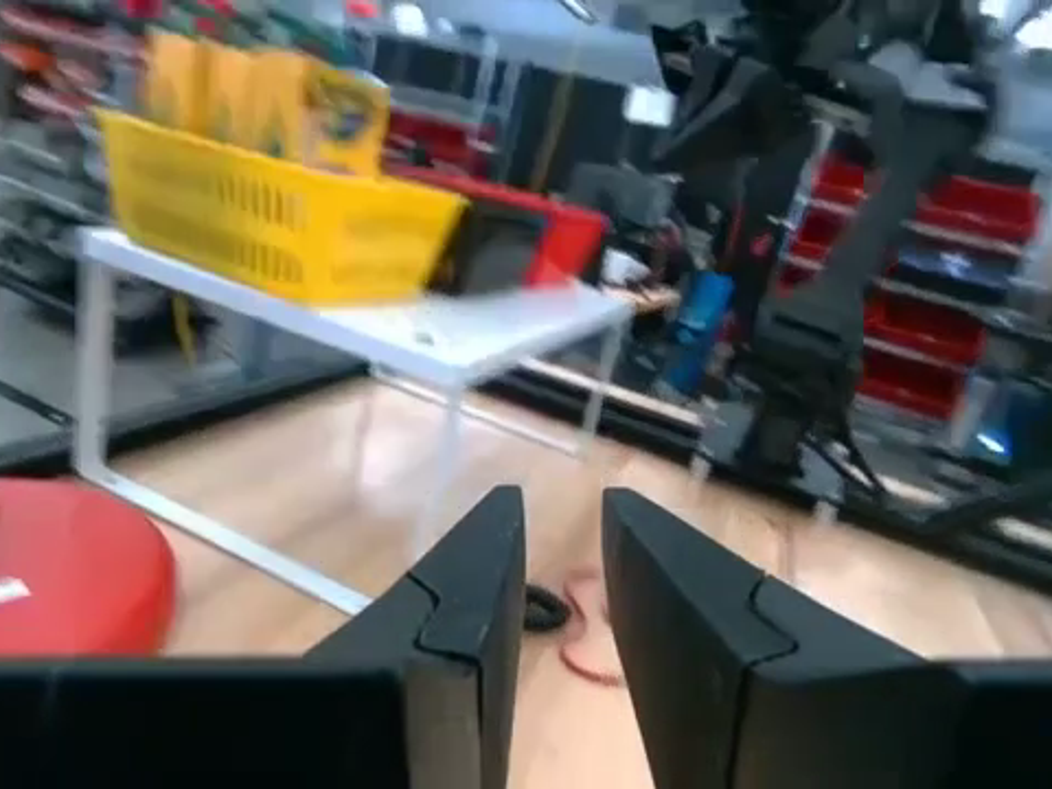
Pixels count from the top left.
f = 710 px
The yellow basket @ (323, 237) width? No need to be exact. Answer: 6 centimeters
What length does the yellow basket @ (323, 237) have? No need to be exact. Answer: 16 centimeters
What's the distance to the yellow basket @ (323, 237) from the camera position? No need to be exact. Answer: 30 centimeters
